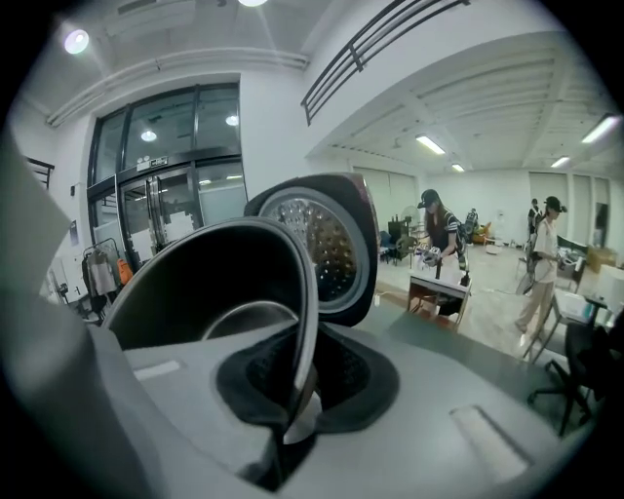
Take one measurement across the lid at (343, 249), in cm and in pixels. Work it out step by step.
Real size ~ 18.8 cm
Edge pixels: (291, 179), (373, 289)
Size in the image = sqrt((373 - 291)**2 + (289 - 179)**2) = 137 px
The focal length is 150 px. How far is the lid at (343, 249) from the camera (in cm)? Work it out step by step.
Depth = focal length * real size / size in the image = 150 * 18.8 / 137 = 20.6 cm
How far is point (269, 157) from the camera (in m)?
2.35
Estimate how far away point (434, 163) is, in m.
3.64
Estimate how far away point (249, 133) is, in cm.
210.6
